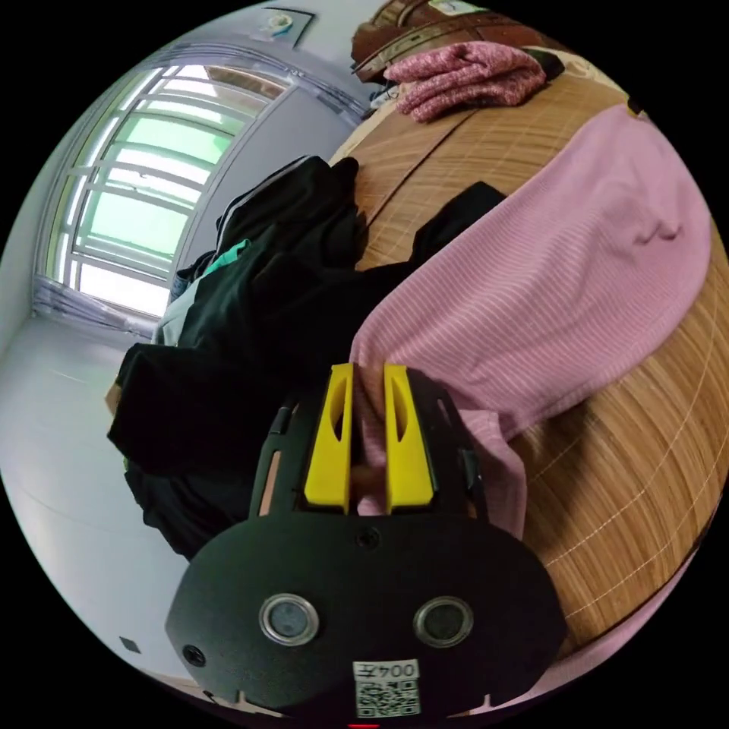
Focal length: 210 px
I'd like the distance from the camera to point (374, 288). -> approximately 13.8in
